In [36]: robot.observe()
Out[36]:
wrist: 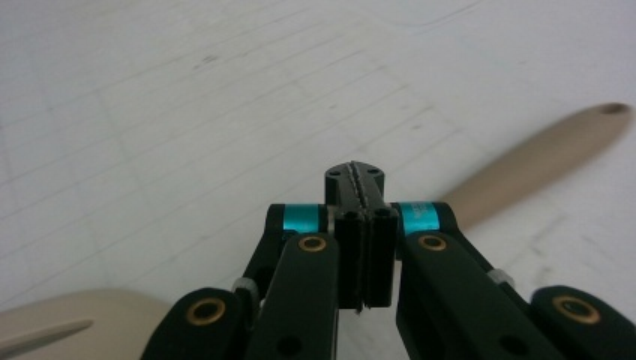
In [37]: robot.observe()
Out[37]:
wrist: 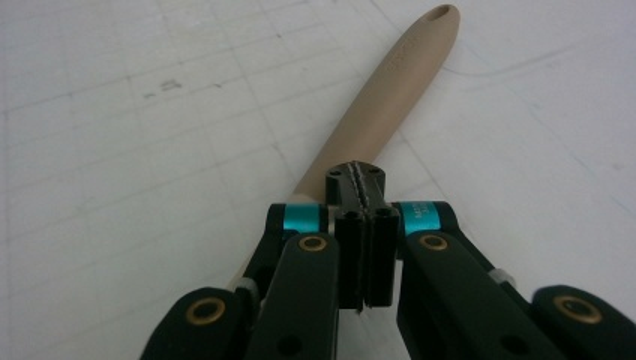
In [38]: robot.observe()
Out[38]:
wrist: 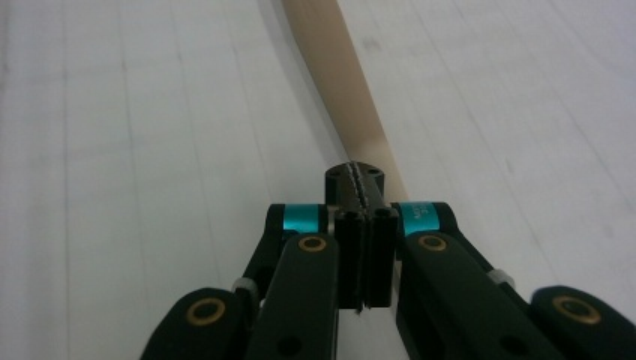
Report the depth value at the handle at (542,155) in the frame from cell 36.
Close to 15.3 cm.
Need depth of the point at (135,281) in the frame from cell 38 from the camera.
Around 10.9 cm.
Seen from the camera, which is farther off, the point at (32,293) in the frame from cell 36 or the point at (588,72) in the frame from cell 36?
The point at (588,72) in the frame from cell 36.
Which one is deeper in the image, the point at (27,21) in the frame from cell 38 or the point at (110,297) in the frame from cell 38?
That's the point at (27,21) in the frame from cell 38.
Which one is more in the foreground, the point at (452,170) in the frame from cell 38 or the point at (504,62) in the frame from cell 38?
That would be the point at (452,170) in the frame from cell 38.
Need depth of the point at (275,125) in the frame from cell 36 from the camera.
Estimated at 16.5 cm.
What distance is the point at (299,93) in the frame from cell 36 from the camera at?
About 17.8 cm from the camera.
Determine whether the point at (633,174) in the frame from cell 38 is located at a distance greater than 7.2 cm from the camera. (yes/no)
Yes
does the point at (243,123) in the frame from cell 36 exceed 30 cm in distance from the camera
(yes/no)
No
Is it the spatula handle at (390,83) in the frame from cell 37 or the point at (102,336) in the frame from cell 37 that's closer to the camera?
The point at (102,336) in the frame from cell 37 sits closer.
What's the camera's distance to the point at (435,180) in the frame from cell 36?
Approximately 14.6 cm.
